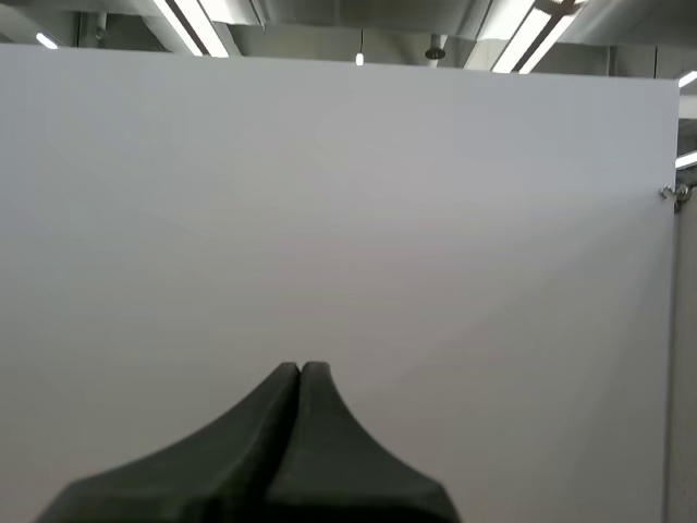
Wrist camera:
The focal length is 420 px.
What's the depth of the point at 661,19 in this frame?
2.143 m.

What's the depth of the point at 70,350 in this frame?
0.595 m.

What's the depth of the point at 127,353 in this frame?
0.592 m.

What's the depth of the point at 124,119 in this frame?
0.598 m.

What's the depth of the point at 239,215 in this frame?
0.590 m.

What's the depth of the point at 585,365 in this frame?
0.567 m.

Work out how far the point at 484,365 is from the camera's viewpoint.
0.573 m.

